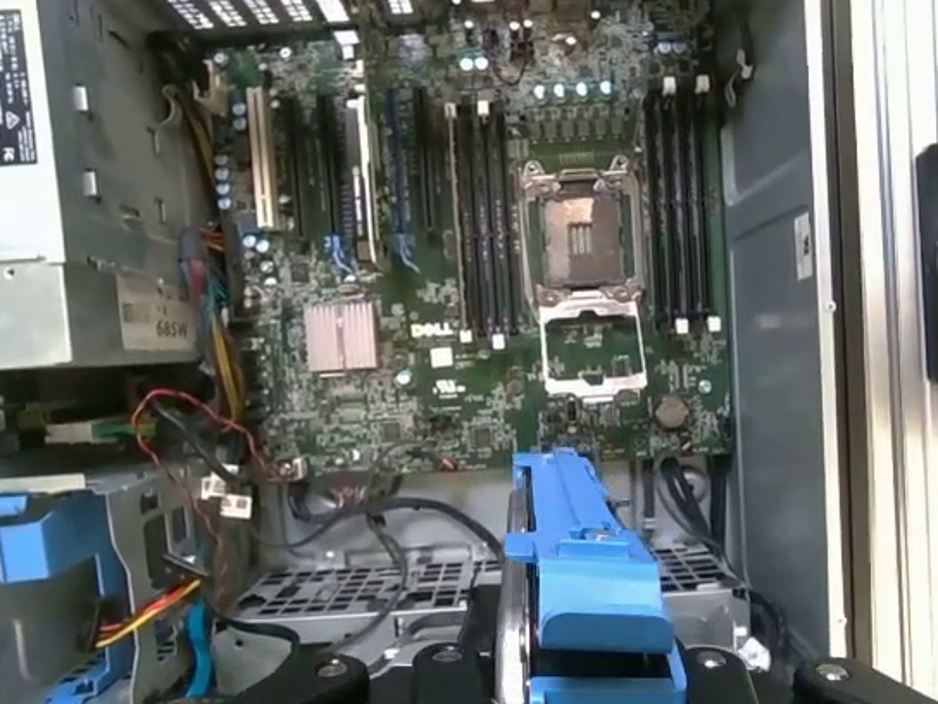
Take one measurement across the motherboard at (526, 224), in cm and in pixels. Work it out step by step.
Physical size ~ 31.7 cm
Opposite edges: (233, 241), (722, 213)
Size in the image = sqrt((722 - 233)**2 + (241 - 213)**2) = 490 px
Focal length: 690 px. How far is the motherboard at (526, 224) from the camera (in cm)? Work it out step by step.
Distance = focal length * physical size / size in the image = 690 * 31.7 / 490 = 44.6 cm
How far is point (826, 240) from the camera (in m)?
0.299
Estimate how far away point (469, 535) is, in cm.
47.0
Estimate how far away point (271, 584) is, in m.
0.442
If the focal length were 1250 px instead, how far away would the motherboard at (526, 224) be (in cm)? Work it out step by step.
Distance = focal length * physical size / size in the image = 1250 * 31.7 / 490 = 80.9 cm
